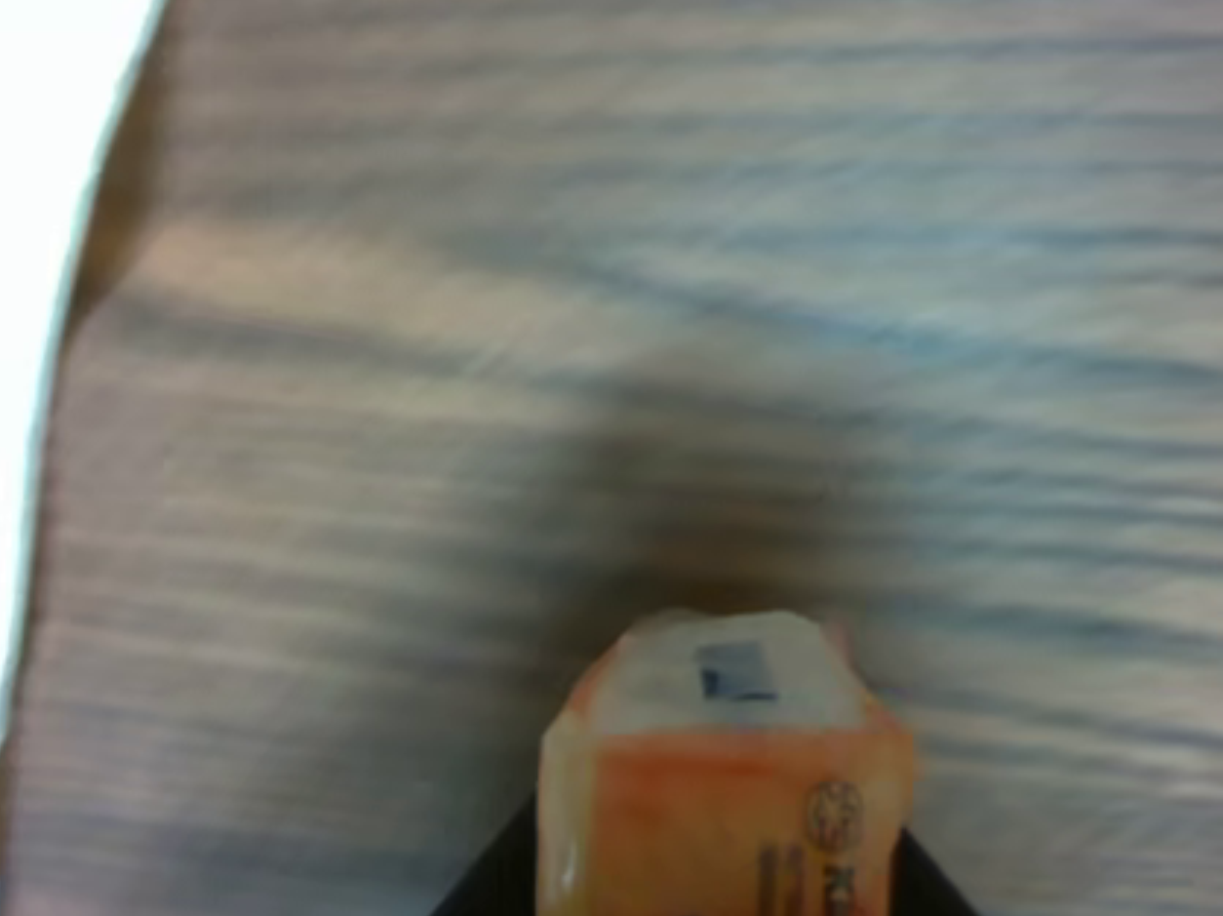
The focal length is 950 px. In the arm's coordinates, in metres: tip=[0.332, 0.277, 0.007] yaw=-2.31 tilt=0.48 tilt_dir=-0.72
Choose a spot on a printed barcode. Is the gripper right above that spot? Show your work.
Printed barcode: at (735, 671)
Going straight down, the gripper lands at: (715, 810)
Gap right in the image ≈ 0.002 m
Gap up in the image ≈ 0.015 m
Image right, in the arm's axes = (cos(yaw), sin(yaw)) = (cos(-2.31), sin(-2.31)) = (-0.674, -0.739)
Image up, in the arm's axes = (-sin(yaw), cos(yaw)) = (0.739, -0.674)
Move = gap right × image right + gap up × image up = 0.002 × (-0.674, -0.739) + 0.015 × (0.739, -0.674) = (0.010, -0.012) m
Goal = tip + move = (0.332, 0.277) + (0.010, -0.012) = (0.342, 0.265) m
Length of the move = √(0.010² + (-0.012)²) = 0.016 m
Lined up (within 0.02 m)? 0.016 < 0.02, so yes
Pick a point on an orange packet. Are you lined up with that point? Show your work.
Orange packet: at (729, 756)
Going straight down, the gripper lands at: (715, 810)
Gap right in the image ≈ 0.002 m
Gap up in the image ≈ 0.013 m
Image right, in the arm's axes = (cos(yaw), sin(yaw)) = (cos(-2.31), sin(-2.31)) = (-0.674, -0.739)
Image up, in the arm's axes = (-sin(yaw), cos(yaw)) = (0.739, -0.674)
Move = gap right × image right + gap up × image up = 0.002 × (-0.674, -0.739) + 0.013 × (0.739, -0.674) = (0.008, -0.010) m
Goal = tip + move = (0.332, 0.277) + (0.008, -0.010) = (0.340, 0.267) m
Length of the move = √(0.008² + (-0.010)²) = 0.013 m
Lined up (within 0.02 m)? 0.013 < 0.02, so yes
